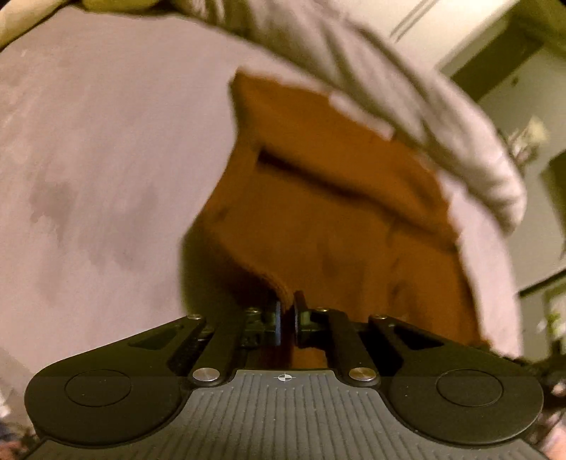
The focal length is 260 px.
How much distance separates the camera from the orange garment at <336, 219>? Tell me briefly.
It's about 28.0 cm away.
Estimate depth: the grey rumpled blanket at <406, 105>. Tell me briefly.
About 47.2 cm from the camera.
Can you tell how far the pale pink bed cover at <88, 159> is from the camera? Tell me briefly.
18.4 cm, roughly.
